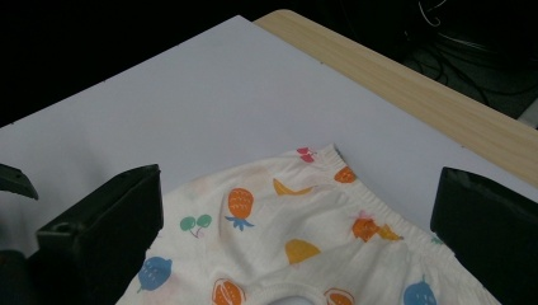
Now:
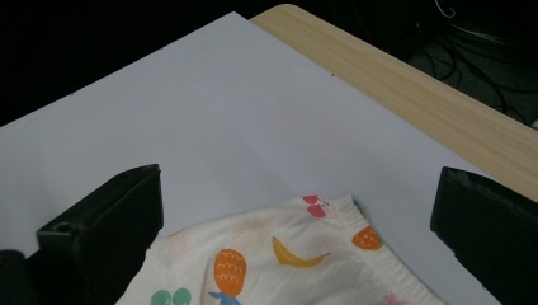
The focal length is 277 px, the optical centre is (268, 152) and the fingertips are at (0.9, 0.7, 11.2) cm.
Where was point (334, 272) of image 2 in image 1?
[320, 198]
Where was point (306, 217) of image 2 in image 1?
[299, 163]
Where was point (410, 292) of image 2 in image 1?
[376, 208]
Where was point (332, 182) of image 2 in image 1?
[319, 139]
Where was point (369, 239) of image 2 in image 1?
[347, 175]
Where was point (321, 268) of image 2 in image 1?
[310, 196]
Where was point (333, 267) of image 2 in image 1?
[319, 195]
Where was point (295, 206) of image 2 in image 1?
[290, 155]
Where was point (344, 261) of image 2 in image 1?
[328, 191]
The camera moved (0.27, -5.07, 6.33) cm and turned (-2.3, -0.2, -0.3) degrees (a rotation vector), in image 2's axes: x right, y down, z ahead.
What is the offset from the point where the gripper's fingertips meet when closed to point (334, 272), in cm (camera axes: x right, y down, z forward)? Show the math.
Match in image 1: (320, 198)
Lens distortion: small
Without the rotation = (320, 198) rotated by (2.3, 0.2, 0.3) degrees = (320, 187)
Disparity in y = 187 − 272 = -85 px
Pixels from centre = 187 − 152 = 35 px
Depth = (focal length × move down − pixels from centre × move ahead) / disparity = (277 × (-5.07) − 35 × 6.33) / (-85) = (-1404.39 − 221.55) / (-85) = -1625.94 / (-85) = 19.1 cm
Right of the camera = (x − centre x) × depth / focal length = (334 − 268) × 19.1 / 277 = 4.6 cm
Down from the camera = (y − centre y) × depth / focal length = (272 − 152) × 19.1 / 277 = 8.3 cm
Offset = (right, down, depth) − fingertips = (4.6, 8.3, 19.1) − (0.9, 0.7, 11.2) = (3.7, 7.6, 7.9) cm
Between the fingers? no
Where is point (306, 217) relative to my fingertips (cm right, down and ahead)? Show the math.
Match in image 1: (299, 163)
Lens distortion: small
Without the rotation = (299, 163) rotated by (2.3, 0.2, 0.3) degrees = (300, 152)
Disparity in y = 152 − 217 = -65 px
Pixels from centre = 152 − 152 = 0 px
Depth = (focal length × move down − pixels from centre × move ahead) / disparity = (277 × (-5.07) − 0 × 6.33) / (-65) = (-1404.39 − 0) / (-65) = -1404.39 / (-65) = 21.6 cm
Right of the camera = (x − centre x) × depth / focal length = (306 − 268) × 21.6 / 277 = 3.0 cm
Down from the camera = (y − centre y) × depth / focal length = (217 − 152) × 21.6 / 277 = 5.1 cm
Offset = (right, down, depth) − fingertips = (3.0, 5.1, 21.6) − (0.9, 0.7, 11.2) = (2.1, 4.4, 10.4) cm
Between the fingers? no
